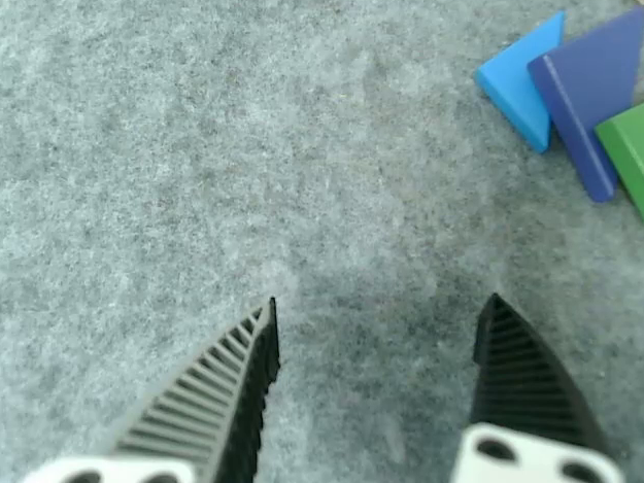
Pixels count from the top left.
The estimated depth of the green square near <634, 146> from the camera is 12.2 cm.
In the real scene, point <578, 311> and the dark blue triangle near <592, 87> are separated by 6.6 cm, point to point.
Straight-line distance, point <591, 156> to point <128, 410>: 16.2 cm.
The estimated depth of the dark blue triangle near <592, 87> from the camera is 13.7 cm.
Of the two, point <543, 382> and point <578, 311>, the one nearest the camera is point <543, 382>.
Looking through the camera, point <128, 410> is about 15.0 cm away.
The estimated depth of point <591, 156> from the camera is 13.5 cm.
